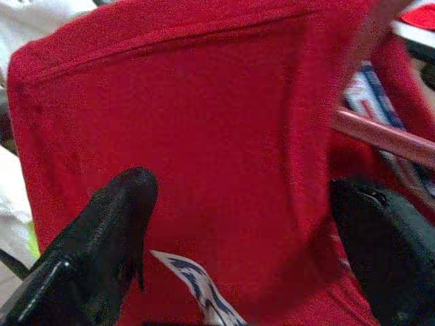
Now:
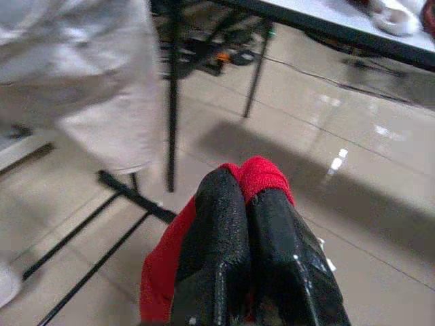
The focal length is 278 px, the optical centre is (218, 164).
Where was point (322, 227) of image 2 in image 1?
hidden
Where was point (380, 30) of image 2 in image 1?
out of view
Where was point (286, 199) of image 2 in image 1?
on the gripper
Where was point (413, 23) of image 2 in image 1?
out of view
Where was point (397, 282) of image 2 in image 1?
out of view
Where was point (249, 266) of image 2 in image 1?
on the gripper
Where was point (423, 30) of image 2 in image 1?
out of view
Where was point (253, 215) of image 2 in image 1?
on the gripper
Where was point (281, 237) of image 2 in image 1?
on the gripper
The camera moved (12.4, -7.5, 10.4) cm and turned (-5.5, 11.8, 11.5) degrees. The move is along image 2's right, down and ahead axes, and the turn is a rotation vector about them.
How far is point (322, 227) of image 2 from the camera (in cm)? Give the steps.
In image 1: hidden, so can't triangulate
Depth by eye ≈ 98.2 cm
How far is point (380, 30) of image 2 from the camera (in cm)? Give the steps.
In image 1: out of view, so can't triangulate
Depth by eye ≈ 40.2 cm
